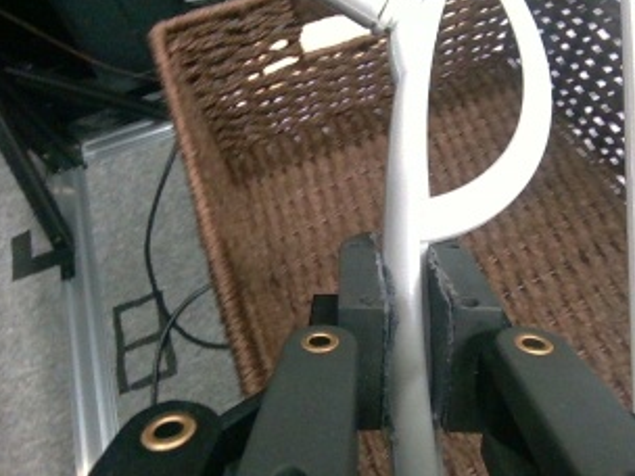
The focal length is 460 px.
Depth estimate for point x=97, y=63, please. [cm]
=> 125 centimeters
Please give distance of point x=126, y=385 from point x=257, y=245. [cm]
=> 89 centimeters
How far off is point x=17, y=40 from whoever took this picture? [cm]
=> 111 centimeters
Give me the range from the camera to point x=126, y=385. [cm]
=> 107 centimeters
